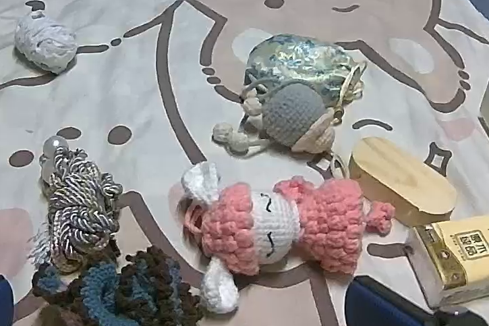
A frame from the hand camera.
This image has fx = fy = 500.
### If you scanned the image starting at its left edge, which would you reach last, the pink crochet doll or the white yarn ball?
the pink crochet doll

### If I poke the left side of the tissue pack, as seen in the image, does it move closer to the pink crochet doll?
no

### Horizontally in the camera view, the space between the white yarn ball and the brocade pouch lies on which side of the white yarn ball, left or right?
right

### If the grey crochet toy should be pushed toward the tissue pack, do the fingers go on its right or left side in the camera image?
left

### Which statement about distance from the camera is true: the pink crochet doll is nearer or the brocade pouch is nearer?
the pink crochet doll is nearer

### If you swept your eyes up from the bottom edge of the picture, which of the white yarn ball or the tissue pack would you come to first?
the tissue pack

